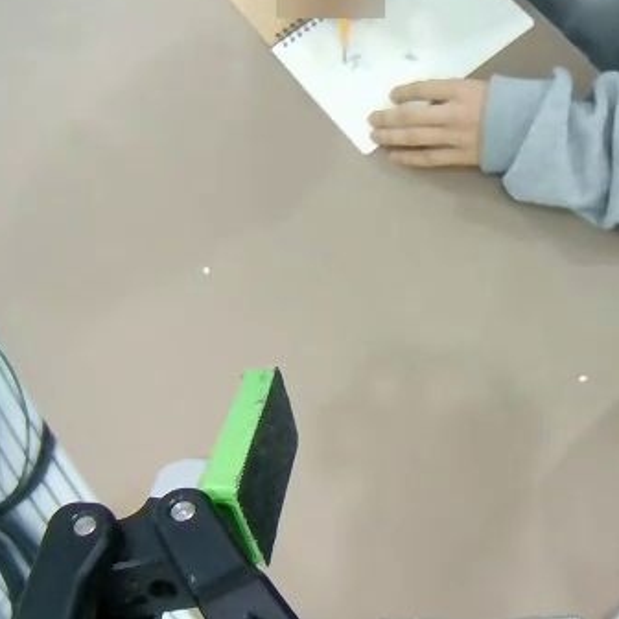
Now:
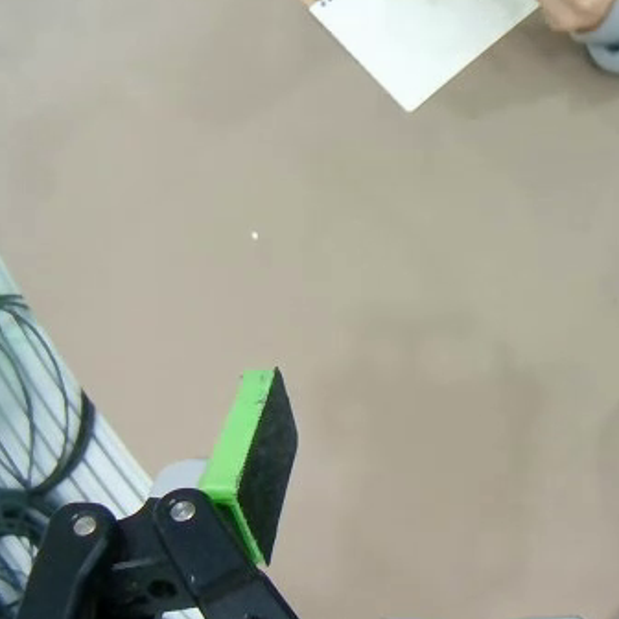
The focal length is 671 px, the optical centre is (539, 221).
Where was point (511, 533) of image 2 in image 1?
[452, 577]
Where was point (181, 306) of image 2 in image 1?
[134, 337]
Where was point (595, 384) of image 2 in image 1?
[541, 432]
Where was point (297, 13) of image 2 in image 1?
[260, 52]
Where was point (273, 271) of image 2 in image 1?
[224, 307]
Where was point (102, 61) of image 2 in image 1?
[70, 91]
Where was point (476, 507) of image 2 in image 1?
[417, 550]
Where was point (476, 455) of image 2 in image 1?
[418, 499]
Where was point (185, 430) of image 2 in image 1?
[134, 459]
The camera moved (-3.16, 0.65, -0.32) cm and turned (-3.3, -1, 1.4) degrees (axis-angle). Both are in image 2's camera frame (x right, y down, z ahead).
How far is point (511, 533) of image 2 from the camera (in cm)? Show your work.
Same point in image 1: (452, 577)
Lens distortion: too large to triangulate
Depth ≈ 49.9 cm
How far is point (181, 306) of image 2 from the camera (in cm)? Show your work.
Same point in image 1: (134, 337)
Lens distortion: too large to triangulate
Depth ≈ 49.8 cm
